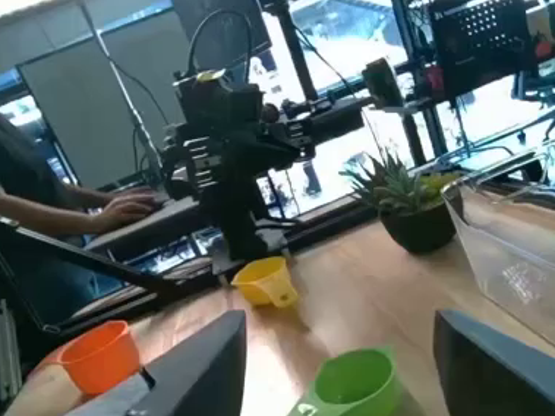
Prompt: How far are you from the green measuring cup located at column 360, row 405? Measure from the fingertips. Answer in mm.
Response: 241

